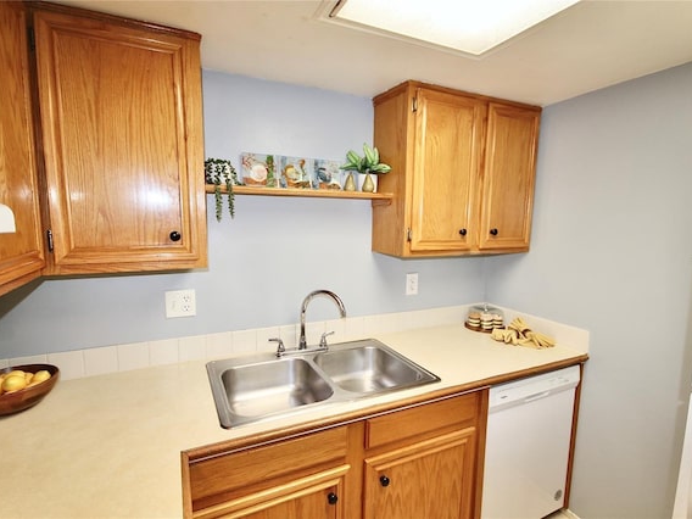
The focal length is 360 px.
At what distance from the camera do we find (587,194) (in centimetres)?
176

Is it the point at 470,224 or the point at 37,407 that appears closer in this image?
the point at 37,407

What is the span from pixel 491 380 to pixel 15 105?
6.14ft

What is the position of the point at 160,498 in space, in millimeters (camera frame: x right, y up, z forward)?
(-442, -570, 853)

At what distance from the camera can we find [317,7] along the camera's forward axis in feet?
3.48

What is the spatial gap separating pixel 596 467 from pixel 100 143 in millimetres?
2511

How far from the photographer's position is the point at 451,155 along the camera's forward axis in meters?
1.75

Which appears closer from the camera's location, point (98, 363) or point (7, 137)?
point (7, 137)

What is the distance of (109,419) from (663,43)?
227 centimetres

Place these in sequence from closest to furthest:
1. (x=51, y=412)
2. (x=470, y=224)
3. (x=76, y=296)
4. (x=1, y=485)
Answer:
1. (x=1, y=485)
2. (x=51, y=412)
3. (x=76, y=296)
4. (x=470, y=224)

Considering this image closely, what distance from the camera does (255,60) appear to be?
1.43 metres

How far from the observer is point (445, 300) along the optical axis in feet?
7.35

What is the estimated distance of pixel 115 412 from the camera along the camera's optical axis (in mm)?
1216

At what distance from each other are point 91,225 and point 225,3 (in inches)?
32.0

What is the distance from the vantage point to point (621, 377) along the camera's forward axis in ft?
5.43

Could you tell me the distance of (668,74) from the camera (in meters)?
1.45

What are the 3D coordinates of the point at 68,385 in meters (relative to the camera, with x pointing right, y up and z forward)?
(-1.07, -0.49, 1.39)

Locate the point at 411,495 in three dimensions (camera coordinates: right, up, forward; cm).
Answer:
(26, -95, 144)

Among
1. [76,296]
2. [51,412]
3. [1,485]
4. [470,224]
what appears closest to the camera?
[1,485]

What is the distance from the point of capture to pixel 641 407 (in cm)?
158

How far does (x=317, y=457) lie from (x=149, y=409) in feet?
1.97

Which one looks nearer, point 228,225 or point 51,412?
point 51,412

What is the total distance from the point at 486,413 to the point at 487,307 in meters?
0.86
